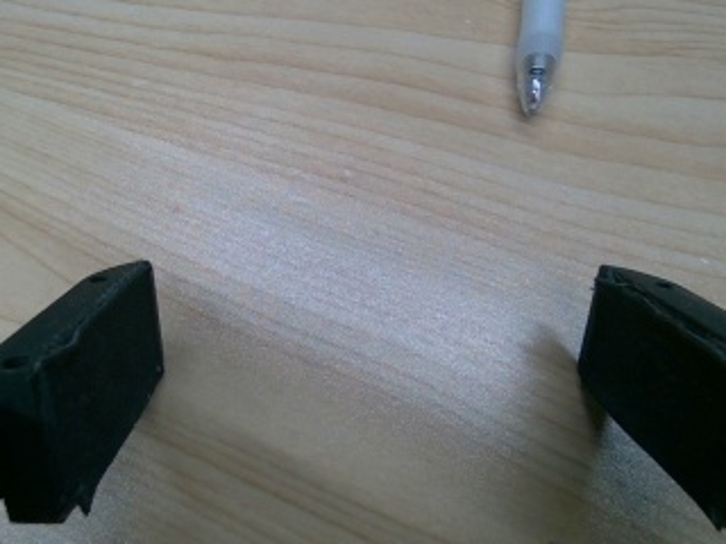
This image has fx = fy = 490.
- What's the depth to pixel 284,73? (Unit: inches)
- 5.3 in.
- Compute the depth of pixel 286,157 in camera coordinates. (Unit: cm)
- 12.3 cm.
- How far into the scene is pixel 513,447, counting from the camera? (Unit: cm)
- 9.6 cm.
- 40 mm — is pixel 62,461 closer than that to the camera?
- No.
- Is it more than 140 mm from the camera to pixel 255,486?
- No.
